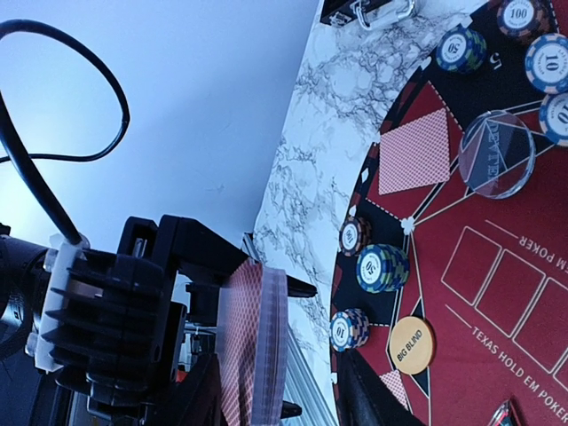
(1) How far is point (378, 158) from me, looking through this camera?
A. 205 mm
B. 300 mm
Solution: B. 300 mm
(2) From the camera's point of view, is point (326, 201) or point (503, 114) farther away?
A. point (503, 114)
B. point (326, 201)
Solution: B. point (326, 201)
(3) What distance separates point (297, 272) from the camera?
A. 440 mm
B. 260 mm
Solution: A. 440 mm
(4) How far is point (265, 105) from where the picture was taken?
A. 610 mm
B. 1104 mm
Solution: A. 610 mm
(5) Give me the depth of point (424, 391).
A. 191 mm
B. 90 mm
Solution: A. 191 mm
(6) 430 mm — is point (419, 287) closer than that to the camera?
A. Yes
B. No
Solution: A. Yes
(7) I need the actual distance from point (265, 105) to point (503, 114), not the on-screen one.
A. 505 mm
B. 970 mm
Solution: A. 505 mm
